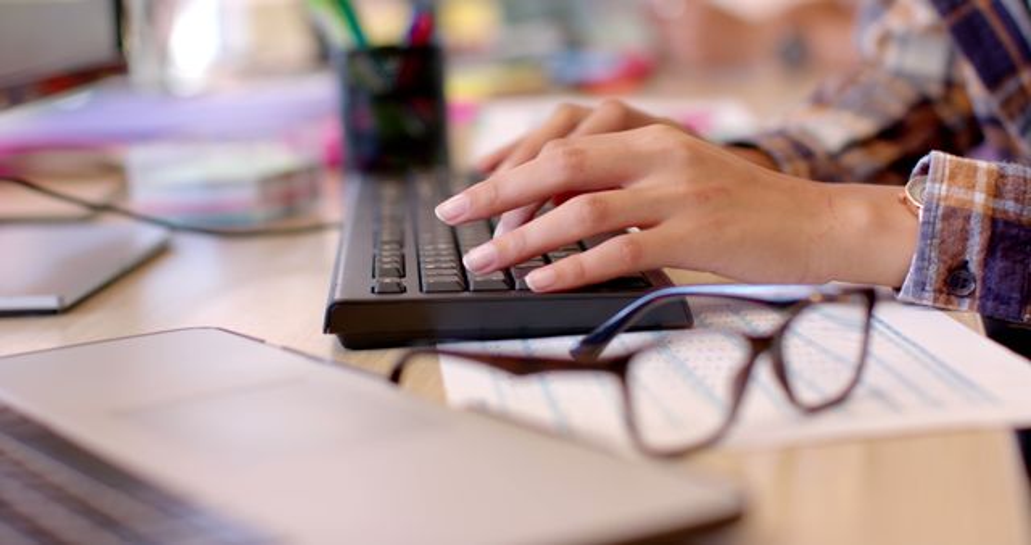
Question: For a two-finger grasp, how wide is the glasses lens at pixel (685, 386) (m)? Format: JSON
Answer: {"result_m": 0.053}

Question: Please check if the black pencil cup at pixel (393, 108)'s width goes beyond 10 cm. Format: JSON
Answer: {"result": false}

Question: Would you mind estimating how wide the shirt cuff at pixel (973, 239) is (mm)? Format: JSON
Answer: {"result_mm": 69}

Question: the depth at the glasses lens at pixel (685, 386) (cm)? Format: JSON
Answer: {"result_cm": 69.4}

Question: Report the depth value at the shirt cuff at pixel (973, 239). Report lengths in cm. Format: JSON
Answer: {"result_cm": 83.2}

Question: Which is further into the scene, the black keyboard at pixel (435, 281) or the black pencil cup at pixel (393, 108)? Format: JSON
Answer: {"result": "black pencil cup"}

